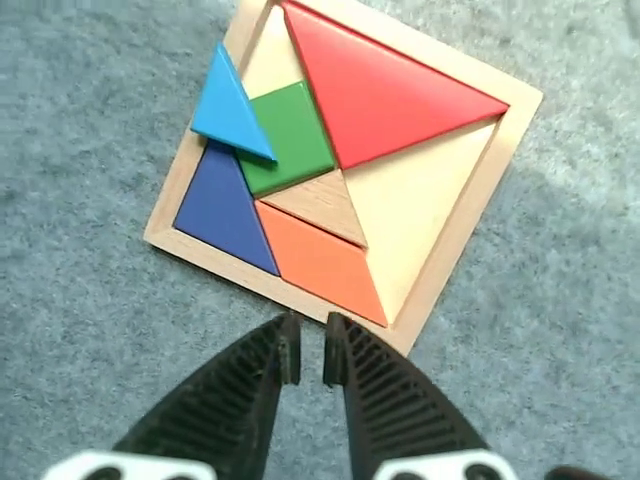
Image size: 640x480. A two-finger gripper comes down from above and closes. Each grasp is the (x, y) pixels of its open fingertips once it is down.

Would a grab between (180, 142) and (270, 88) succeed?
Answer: Yes

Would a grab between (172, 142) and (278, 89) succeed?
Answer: Yes

